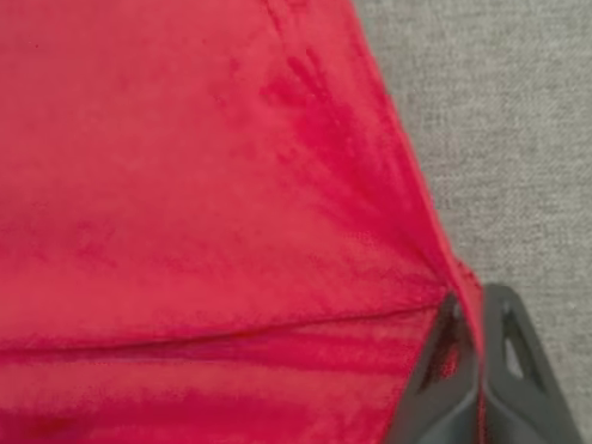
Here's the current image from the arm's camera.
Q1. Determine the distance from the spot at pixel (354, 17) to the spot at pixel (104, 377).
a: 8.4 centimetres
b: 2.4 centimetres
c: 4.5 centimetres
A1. a

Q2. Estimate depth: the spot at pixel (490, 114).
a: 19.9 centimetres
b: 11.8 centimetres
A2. b

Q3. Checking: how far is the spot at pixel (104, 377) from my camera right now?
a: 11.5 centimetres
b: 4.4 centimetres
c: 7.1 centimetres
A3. a

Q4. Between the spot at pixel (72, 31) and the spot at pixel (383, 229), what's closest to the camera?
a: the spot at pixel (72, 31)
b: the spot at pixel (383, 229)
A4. b

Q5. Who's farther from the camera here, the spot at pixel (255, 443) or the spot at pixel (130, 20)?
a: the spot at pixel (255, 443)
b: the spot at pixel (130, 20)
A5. b

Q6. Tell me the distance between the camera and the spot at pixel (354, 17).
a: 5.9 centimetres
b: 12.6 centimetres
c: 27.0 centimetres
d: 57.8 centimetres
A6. b

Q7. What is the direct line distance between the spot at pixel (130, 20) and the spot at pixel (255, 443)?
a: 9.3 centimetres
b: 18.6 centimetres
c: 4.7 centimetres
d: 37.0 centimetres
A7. a

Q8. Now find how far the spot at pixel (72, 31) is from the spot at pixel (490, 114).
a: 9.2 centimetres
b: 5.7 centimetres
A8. a

